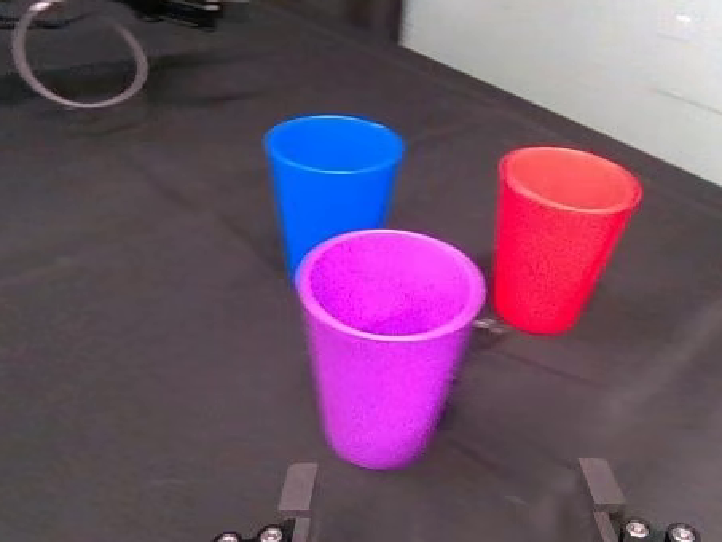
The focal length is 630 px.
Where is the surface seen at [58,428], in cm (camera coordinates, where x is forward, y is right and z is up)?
(26.4, -12.4, -6.5)

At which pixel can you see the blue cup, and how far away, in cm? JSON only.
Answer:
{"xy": [330, 182], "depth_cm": 28.5}

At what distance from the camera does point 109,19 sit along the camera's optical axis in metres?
0.698

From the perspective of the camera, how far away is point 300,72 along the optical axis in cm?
61.2

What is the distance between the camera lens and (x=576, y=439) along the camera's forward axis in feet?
0.891

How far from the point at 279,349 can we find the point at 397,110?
0.314 metres

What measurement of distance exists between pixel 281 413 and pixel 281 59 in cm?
45.4

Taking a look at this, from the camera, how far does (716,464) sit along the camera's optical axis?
262 mm

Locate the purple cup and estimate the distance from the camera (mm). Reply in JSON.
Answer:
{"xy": [388, 351], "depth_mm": 199}

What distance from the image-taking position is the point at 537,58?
899 millimetres

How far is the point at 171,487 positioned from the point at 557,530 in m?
0.150

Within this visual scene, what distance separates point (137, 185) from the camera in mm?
424

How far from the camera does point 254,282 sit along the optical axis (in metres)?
0.349

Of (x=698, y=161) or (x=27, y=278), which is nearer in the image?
(x=27, y=278)

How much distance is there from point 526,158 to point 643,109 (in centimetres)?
58.2

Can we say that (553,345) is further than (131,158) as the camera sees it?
No

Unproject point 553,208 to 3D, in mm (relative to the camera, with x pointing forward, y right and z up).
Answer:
(272, 85, 28)

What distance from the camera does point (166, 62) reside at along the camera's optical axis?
24.02 inches

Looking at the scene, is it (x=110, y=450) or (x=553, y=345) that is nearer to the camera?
(x=110, y=450)
